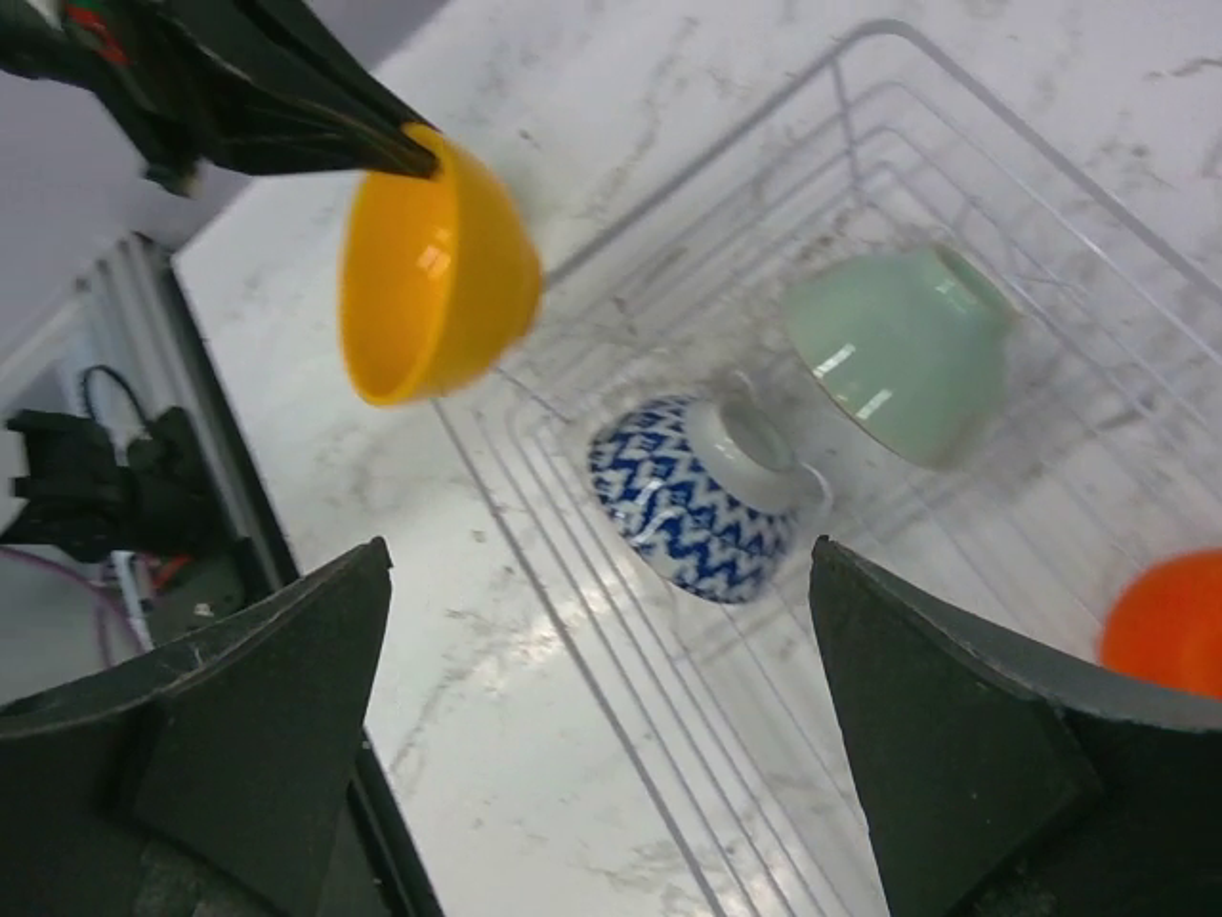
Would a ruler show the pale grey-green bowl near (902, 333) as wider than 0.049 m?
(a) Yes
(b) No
(a)
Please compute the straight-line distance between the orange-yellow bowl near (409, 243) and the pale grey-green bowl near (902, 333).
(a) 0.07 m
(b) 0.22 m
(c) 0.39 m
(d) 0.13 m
(b)
